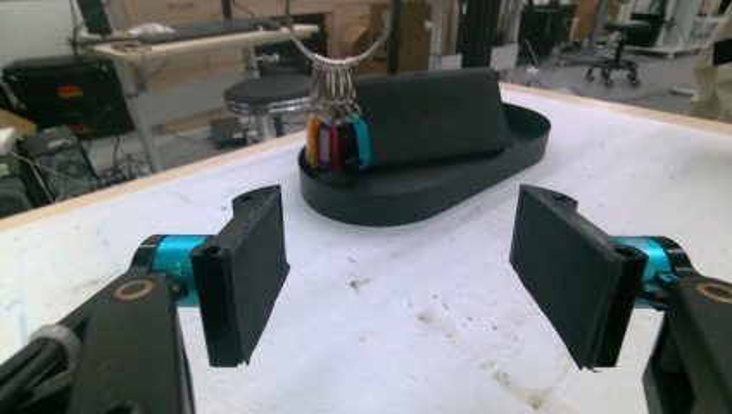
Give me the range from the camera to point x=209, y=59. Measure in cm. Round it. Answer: 173 centimetres.
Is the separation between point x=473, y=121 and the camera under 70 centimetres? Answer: Yes.
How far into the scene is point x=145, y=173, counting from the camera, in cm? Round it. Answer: 174 centimetres.
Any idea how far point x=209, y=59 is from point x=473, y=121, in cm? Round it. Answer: 168 centimetres.
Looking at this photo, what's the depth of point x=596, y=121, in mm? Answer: 493 millimetres.
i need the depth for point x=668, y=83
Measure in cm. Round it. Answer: 293 centimetres.
